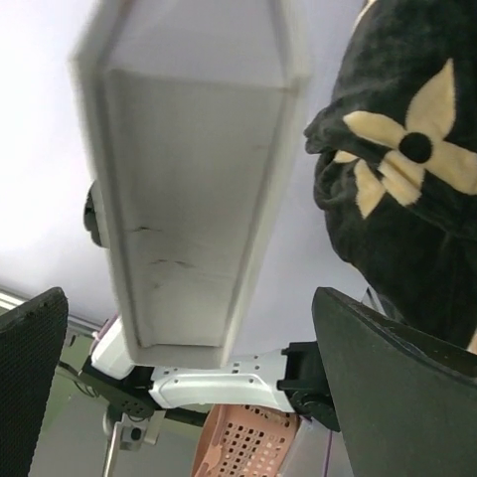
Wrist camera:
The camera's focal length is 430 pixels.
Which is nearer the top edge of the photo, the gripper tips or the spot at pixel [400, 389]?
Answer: The gripper tips
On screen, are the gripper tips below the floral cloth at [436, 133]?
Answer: Yes
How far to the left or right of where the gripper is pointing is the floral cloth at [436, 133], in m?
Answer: Right: 0.233 meters
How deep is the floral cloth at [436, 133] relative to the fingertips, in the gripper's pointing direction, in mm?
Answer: Approx. 261 millimeters
